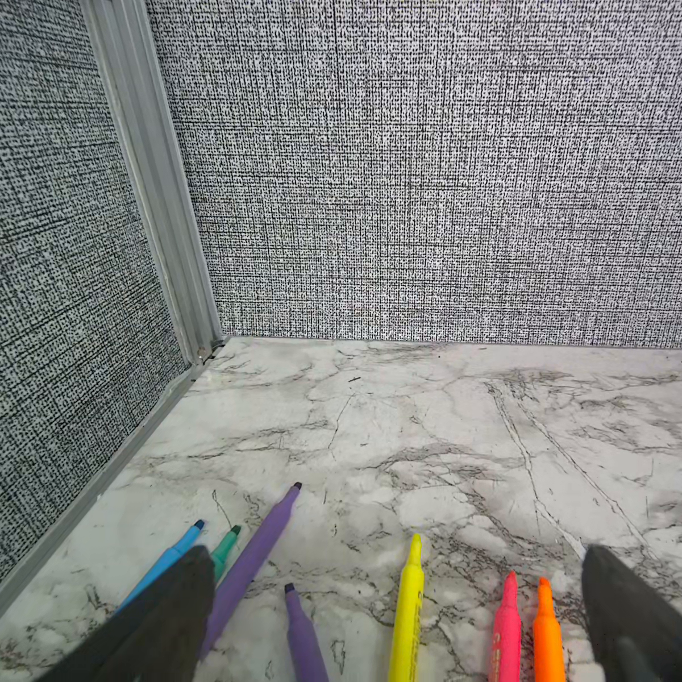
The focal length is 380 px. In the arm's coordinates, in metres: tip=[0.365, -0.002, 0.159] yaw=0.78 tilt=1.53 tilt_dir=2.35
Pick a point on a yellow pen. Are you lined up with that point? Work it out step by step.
Yellow pen: at (408, 607)
Spot straight below the gripper: below the image
Offset right in the image ≈ 0.011 m
Offset up in the image ≈ 0.067 m
Image right, in the arm's axes = (cos(yaw), sin(yaw)) = (cos(0.78), sin(0.78)) = (0.711, 0.703)
Image up, in the arm's axes = (-sin(yaw), cos(yaw)) = (-0.703, 0.711)
Move = offset right × image right + offset up × image up = 0.011 × (0.711, 0.703) + 0.067 × (-0.703, 0.711) = (-0.039, 0.055) m
New position = tip + move = (0.365, -0.002) + (-0.039, 0.055) = (0.326, 0.053) m
Length of the move = √((-0.039)² + 0.055²) = 0.067 m
Lined up (within 0.02 m)? 0.067 ≥ 0.02, so no
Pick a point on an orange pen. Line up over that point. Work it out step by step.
Orange pen: at (548, 631)
Spot straight below the gripper: below the image
Offset right in the image ≈ 0.090 m
Offset up in the image ≈ 0.055 m
Image right, in the arm's axes = (cos(yaw), sin(yaw)) = (cos(0.78), sin(0.78)) = (0.711, 0.703)
Image up, in the arm's axes = (-sin(yaw), cos(yaw)) = (-0.703, 0.711)
Move = offset right × image right + offset up × image up = 0.090 × (0.711, 0.703) + 0.055 × (-0.703, 0.711) = (0.025, 0.102) m
New position = tip + move = (0.365, -0.002) + (0.025, 0.102) = (0.390, 0.100) m
Length of the move = √(0.025² + 0.102²) = 0.105 m
Lined up already (within 0.02 m)? 0.105 ≥ 0.02, so no
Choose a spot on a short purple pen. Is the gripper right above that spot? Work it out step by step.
Short purple pen: at (302, 631)
Spot straight below the gripper: below the image
Offset right in the image ≈ -0.049 m
Offset up in the image ≈ 0.057 m
Image right, in the arm's axes = (cos(yaw), sin(yaw)) = (cos(0.78), sin(0.78)) = (0.711, 0.703)
Image up, in the arm's axes = (-sin(yaw), cos(yaw)) = (-0.703, 0.711)
Move = offset right × image right + offset up × image up = -0.049 × (0.711, 0.703) + 0.057 × (-0.703, 0.711) = (-0.075, 0.006) m
New position = tip + move = (0.365, -0.002) + (-0.075, 0.006) = (0.290, 0.004) m
Length of the move = √((-0.075)² + 0.006²) = 0.075 m
Lined up (within 0.02 m)? 0.075 ≥ 0.02, so no
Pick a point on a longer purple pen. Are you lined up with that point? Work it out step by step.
Longer purple pen: at (255, 554)
Spot straight below the gripper: below the image
Offset right in the image ≈ -0.088 m
Offset up in the image ≈ 0.097 m
Image right, in the arm's axes = (cos(yaw), sin(yaw)) = (cos(0.78), sin(0.78)) = (0.711, 0.703)
Image up, in the arm's axes = (-sin(yaw), cos(yaw)) = (-0.703, 0.711)
Move = offset right × image right + offset up × image up = -0.088 × (0.711, 0.703) + 0.097 × (-0.703, 0.711) = (-0.131, 0.007) m
New position = tip + move = (0.365, -0.002) + (-0.131, 0.007) = (0.234, 0.005) m
Length of the move = √((-0.131)² + 0.007²) = 0.131 m
Lined up (within 0.02 m)? 0.131 ≥ 0.02, so no
